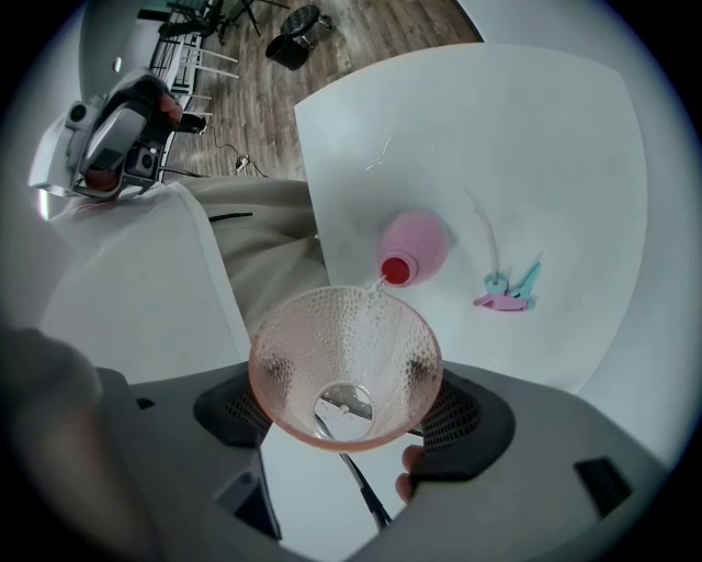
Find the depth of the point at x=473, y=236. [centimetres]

19.8 centimetres.

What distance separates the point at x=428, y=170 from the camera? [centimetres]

Roughly 19.5 centimetres.

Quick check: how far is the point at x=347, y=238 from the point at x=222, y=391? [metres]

roughly 0.277 metres

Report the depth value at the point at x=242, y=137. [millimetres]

1233 millimetres.

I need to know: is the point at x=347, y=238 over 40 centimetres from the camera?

No

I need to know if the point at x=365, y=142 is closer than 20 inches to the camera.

Yes

